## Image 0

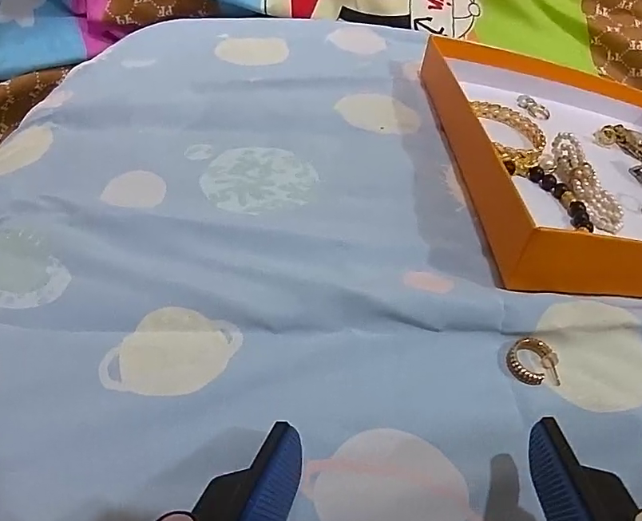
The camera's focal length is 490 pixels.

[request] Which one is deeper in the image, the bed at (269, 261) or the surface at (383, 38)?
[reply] The surface at (383, 38).
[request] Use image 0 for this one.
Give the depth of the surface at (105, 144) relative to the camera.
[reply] 22.5 centimeters.
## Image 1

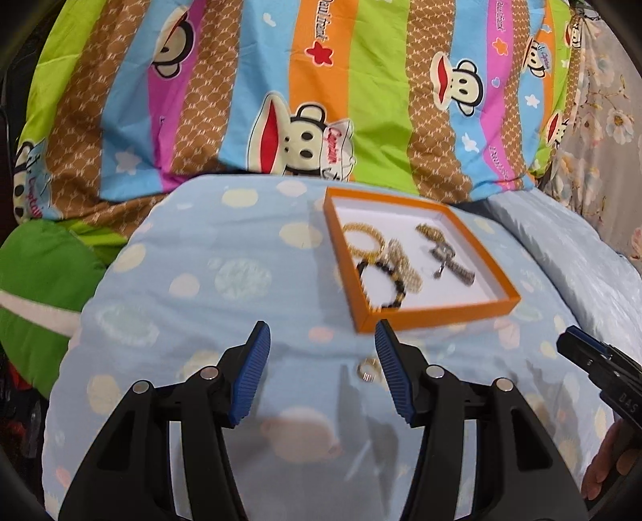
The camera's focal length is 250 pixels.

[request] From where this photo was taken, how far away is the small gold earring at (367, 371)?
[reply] 17.1 centimeters.
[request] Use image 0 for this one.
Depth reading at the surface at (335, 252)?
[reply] 18.5 centimeters.
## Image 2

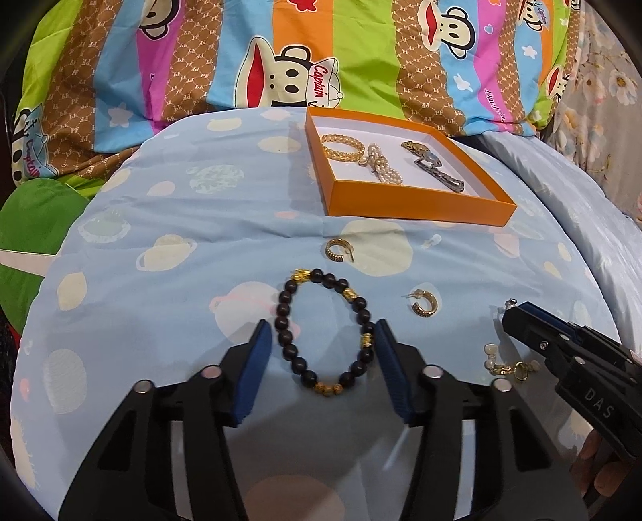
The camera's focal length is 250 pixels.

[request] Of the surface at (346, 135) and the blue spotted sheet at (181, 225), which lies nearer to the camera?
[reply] The blue spotted sheet at (181, 225).
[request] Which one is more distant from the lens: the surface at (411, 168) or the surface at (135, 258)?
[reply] The surface at (411, 168).
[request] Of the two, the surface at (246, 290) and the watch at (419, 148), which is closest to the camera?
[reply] The surface at (246, 290).
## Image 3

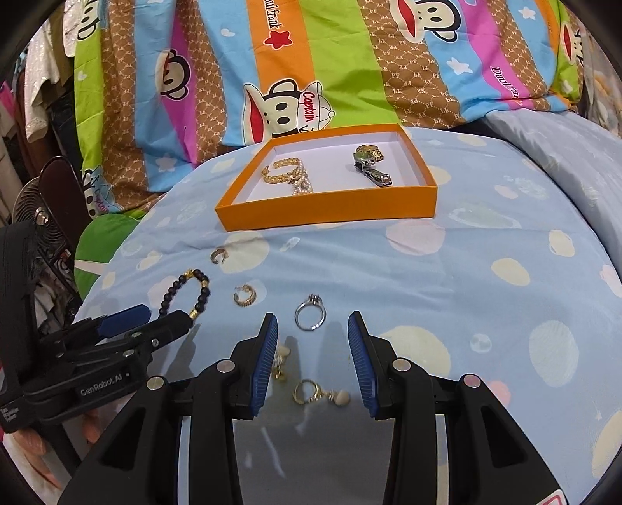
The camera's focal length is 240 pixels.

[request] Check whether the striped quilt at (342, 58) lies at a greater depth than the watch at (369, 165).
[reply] Yes.
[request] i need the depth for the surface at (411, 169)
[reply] 25.7 centimeters.
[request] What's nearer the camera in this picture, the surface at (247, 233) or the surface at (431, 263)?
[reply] The surface at (431, 263).
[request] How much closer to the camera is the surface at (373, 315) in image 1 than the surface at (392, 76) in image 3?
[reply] 21.2 centimeters.
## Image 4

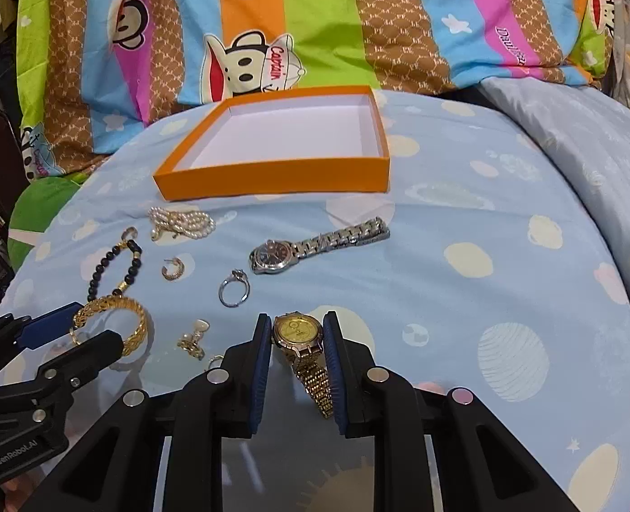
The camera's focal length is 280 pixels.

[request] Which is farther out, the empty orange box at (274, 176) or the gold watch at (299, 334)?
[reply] The empty orange box.
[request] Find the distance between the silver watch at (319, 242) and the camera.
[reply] 18.3 centimeters.
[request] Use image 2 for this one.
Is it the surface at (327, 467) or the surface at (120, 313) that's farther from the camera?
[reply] The surface at (120, 313).
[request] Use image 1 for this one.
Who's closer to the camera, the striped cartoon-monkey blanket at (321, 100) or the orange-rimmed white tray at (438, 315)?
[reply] The orange-rimmed white tray.
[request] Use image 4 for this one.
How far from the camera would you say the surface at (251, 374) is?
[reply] 7.6 centimeters.
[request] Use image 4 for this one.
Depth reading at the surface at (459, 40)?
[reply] 37.2 centimeters.
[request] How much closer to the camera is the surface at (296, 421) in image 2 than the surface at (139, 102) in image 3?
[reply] 29.5 centimeters.
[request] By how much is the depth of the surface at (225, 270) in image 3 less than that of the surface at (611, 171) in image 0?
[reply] 5.9 centimeters.
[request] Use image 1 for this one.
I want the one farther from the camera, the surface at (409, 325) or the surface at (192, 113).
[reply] The surface at (192, 113).
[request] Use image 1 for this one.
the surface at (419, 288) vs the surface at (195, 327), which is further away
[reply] The surface at (419, 288).
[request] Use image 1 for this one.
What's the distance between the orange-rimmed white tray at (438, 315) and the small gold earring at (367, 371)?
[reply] 7.9 centimeters.
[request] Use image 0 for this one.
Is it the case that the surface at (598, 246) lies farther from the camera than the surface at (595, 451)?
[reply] Yes.
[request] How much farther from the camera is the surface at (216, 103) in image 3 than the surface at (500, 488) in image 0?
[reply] 39.0 centimeters.
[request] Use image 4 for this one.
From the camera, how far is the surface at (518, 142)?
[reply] 26.1 centimeters.
